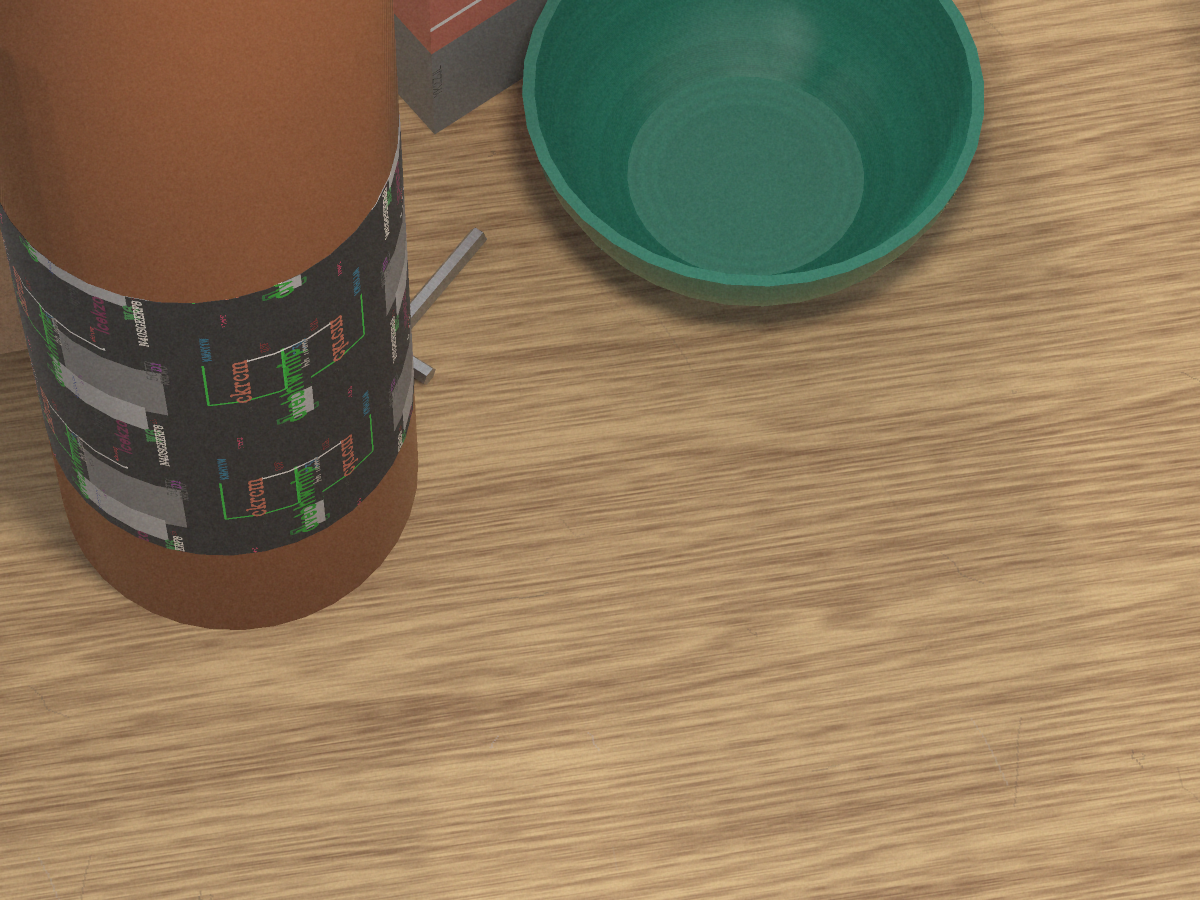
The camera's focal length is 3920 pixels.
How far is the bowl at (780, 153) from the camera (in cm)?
95.8
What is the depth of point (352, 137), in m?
0.790
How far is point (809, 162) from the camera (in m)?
1.008
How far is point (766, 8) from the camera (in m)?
1.014
